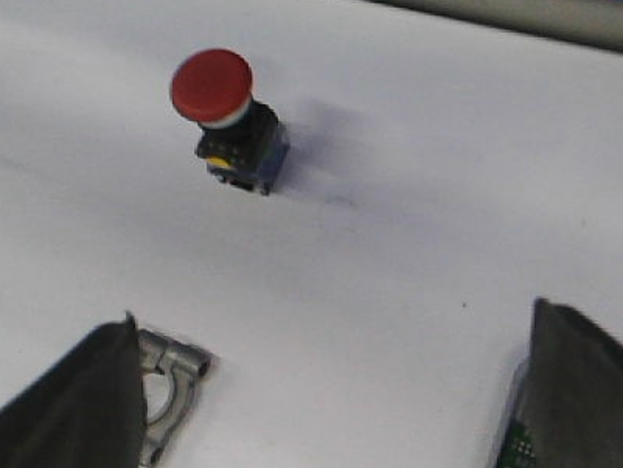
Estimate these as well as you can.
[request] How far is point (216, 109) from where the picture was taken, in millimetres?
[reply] 329 mm
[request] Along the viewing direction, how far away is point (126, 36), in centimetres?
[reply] 45.6 cm
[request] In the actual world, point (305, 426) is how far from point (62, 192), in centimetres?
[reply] 18.7 cm
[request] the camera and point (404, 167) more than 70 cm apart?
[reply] No
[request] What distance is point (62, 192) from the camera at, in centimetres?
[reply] 41.9 cm
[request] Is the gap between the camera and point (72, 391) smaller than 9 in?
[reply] Yes
